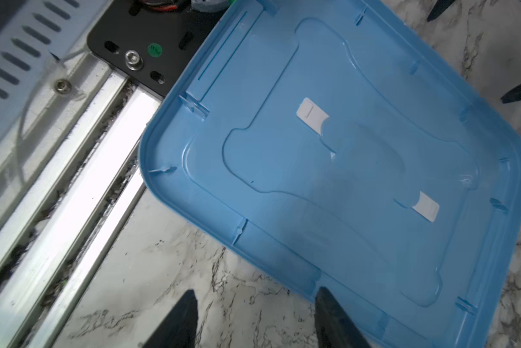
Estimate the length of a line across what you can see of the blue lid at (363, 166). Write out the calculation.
Physical size ≈ 25.3 cm
Edge pixels: (285, 284), (438, 55)
Apparent size = √((438 − 285)² + (284 − 55)²) = 275 px
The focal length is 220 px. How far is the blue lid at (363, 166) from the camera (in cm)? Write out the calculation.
Depth = focal length × physical size ÷ apparent size = 220 × 25.3 ÷ 275 = 20.2 cm
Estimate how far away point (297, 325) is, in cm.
17.6
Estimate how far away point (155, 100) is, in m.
0.165
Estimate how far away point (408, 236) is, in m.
0.200
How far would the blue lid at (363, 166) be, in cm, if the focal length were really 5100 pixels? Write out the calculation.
Depth = focal length × physical size ÷ apparent size = 5100 × 25.3 ÷ 275 = 469.2 cm
